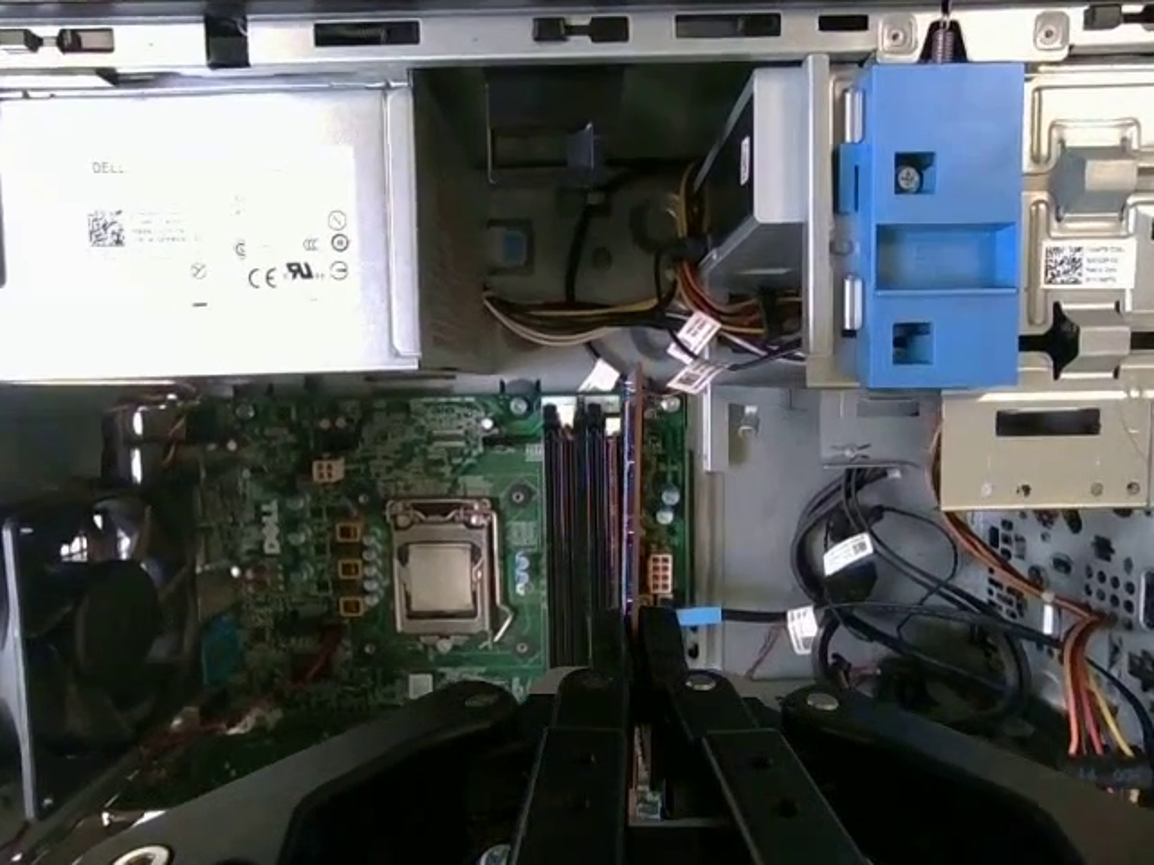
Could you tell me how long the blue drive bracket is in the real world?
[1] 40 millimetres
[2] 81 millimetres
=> 2
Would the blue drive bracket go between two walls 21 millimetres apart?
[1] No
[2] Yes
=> 1
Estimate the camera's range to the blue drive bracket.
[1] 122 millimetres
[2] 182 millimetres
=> 2
